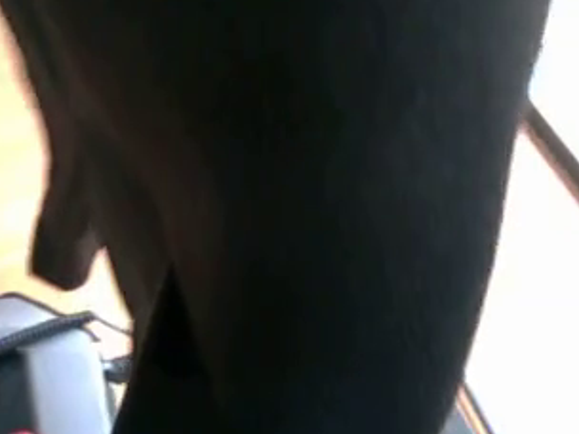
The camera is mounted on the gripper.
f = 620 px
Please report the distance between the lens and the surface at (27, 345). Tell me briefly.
The surface at (27, 345) appears at a camera distance of 0.833 metres.

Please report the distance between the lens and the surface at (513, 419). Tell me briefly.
The surface at (513, 419) appears at a camera distance of 1.075 metres.

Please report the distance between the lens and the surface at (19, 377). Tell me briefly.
The surface at (19, 377) appears at a camera distance of 0.811 metres.

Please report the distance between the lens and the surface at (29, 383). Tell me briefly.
The surface at (29, 383) appears at a camera distance of 0.807 metres.

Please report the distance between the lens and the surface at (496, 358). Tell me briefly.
The surface at (496, 358) appears at a camera distance of 1.118 metres.

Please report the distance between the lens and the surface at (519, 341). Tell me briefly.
The surface at (519, 341) appears at a camera distance of 1.133 metres.

